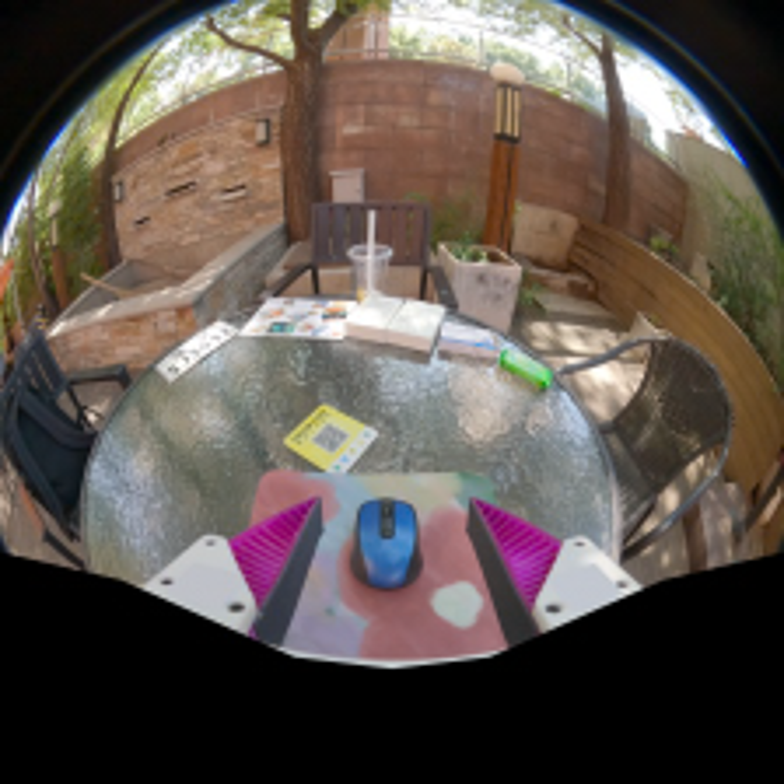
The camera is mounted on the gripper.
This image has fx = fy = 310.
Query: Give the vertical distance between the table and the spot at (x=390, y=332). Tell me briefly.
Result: Relative to the table, the height of the spot at (x=390, y=332) is 1.9 cm.
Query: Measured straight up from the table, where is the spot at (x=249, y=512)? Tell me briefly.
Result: Relative to the table, the height of the spot at (x=249, y=512) is 0.0 cm.
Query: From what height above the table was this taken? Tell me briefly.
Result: The lens's height over the table is 29.1 cm.
